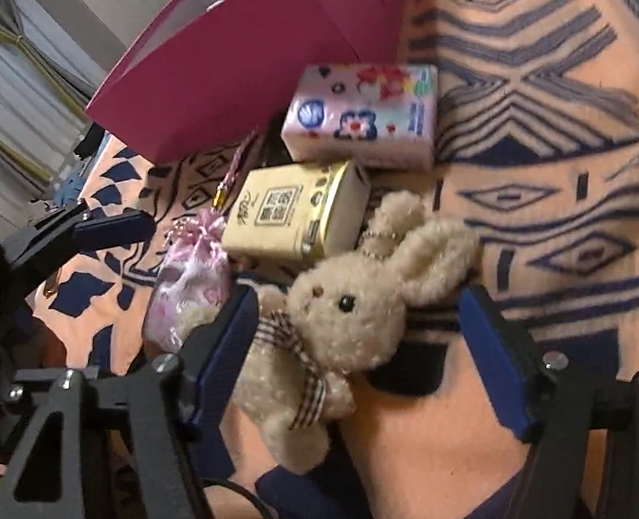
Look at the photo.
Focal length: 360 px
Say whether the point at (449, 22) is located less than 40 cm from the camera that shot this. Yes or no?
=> yes
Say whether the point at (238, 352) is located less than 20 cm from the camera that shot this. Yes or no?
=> yes
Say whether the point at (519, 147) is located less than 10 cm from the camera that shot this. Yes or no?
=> no
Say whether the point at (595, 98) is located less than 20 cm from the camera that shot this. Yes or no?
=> yes
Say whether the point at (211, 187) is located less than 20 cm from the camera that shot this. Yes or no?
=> no
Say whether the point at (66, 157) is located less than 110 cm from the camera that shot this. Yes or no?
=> no
